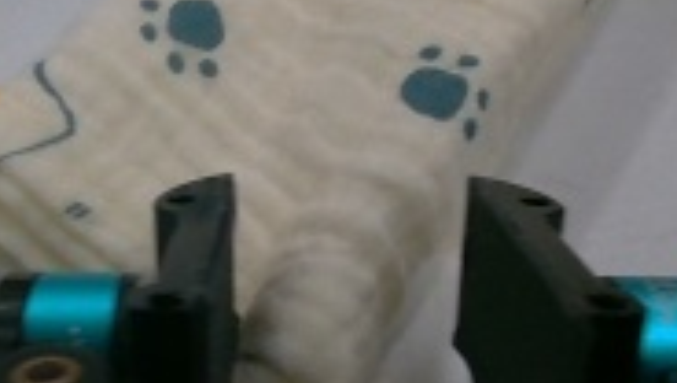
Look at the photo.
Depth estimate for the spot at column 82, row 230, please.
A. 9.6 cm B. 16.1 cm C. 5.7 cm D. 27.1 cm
A
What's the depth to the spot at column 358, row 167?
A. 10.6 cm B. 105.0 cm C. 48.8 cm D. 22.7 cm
A
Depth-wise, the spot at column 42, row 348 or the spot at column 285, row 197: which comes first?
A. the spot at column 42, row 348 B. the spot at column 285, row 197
A
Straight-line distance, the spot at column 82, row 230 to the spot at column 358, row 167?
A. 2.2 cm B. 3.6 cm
B
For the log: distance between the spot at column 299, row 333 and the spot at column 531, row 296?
2.7 cm
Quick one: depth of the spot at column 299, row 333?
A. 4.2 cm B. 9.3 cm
B
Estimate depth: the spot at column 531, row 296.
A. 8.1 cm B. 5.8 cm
A
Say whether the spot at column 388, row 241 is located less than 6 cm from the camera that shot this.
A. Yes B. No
B
